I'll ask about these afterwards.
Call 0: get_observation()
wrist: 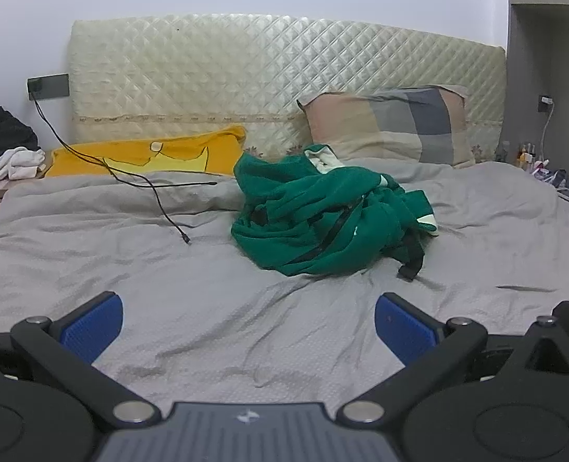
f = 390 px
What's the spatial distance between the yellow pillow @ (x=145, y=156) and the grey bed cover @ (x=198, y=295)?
Straight line: 0.7 m.
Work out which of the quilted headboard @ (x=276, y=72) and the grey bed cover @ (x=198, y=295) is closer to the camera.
It looks like the grey bed cover is nearer.
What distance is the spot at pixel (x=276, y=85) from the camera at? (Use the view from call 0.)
That's 1.4 m.
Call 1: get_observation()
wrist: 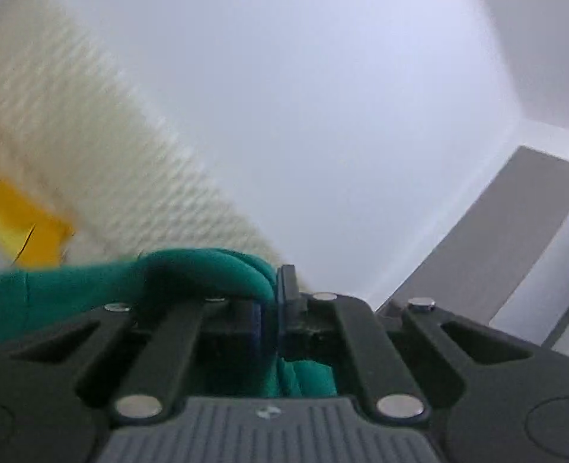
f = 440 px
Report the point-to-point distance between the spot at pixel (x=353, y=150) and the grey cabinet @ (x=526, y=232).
Estimated: 1.0 m.
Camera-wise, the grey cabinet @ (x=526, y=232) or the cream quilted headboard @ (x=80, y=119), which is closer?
I'd say the cream quilted headboard.
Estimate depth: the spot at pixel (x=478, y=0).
Estimated at 1.8 m.
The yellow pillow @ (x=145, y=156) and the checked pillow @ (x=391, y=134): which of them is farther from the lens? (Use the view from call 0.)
Probably the checked pillow.
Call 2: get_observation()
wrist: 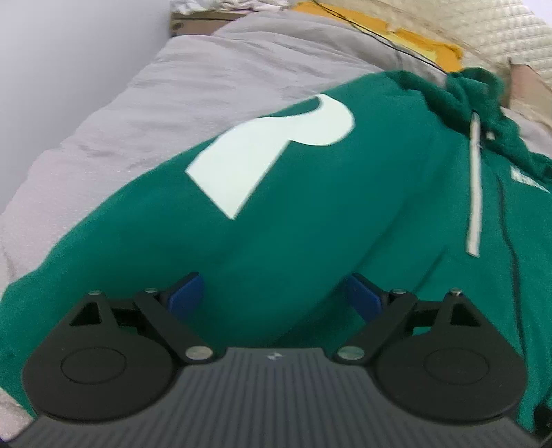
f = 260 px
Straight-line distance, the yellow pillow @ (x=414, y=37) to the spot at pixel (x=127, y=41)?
Around 1.0 m.
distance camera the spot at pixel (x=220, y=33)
Around 0.6 m.
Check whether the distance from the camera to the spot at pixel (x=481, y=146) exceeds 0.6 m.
No.
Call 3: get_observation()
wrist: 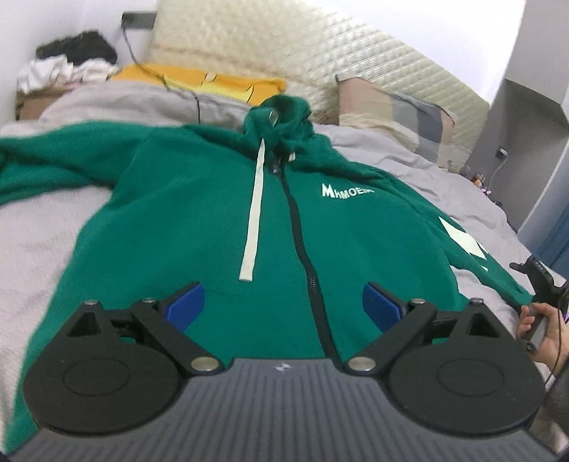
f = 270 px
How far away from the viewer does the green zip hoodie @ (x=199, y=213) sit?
About 0.3 m from the camera.
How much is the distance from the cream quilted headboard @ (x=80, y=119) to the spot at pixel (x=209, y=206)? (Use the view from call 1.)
About 0.5 m, straight-line.
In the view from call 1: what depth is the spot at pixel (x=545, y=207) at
Looks like 2.0 m.
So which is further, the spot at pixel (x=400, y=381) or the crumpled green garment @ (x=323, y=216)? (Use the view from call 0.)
It's the crumpled green garment @ (x=323, y=216).
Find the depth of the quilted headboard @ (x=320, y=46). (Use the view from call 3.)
Roughly 1.0 m.
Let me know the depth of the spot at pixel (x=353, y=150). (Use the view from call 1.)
That's 1.8 m.
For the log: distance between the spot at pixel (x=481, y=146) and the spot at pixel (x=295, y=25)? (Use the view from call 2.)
They're about 0.5 m apart.
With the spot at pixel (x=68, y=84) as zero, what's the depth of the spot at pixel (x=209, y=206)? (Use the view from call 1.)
The gap is 0.4 m.
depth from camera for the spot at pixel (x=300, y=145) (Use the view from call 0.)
Estimated at 1.5 m.
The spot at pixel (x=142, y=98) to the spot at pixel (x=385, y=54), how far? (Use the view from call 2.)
~0.6 m
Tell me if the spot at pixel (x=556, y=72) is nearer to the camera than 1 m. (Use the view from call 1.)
No.
